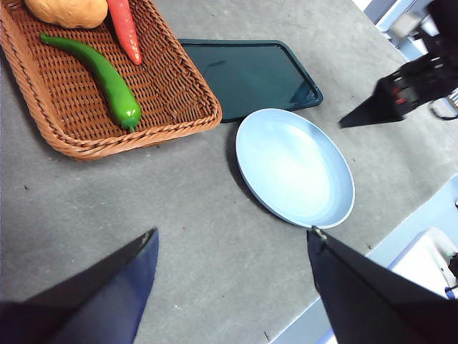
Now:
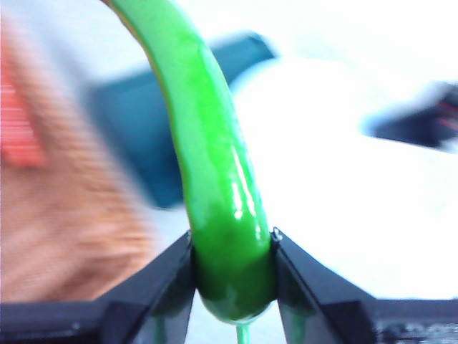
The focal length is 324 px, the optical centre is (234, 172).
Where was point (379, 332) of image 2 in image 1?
on the gripper
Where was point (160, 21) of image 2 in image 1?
out of view
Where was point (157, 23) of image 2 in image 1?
out of view
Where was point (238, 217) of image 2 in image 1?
out of view
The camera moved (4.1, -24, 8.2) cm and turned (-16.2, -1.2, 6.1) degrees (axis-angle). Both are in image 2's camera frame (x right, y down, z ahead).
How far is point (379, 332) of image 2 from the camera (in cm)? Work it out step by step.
In image 1: it moves with the camera, so can't triangulate
Depth ≈ 5.9 cm
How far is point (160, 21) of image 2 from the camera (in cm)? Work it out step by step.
In image 1: out of view, so can't triangulate
Depth ≈ 11.5 cm
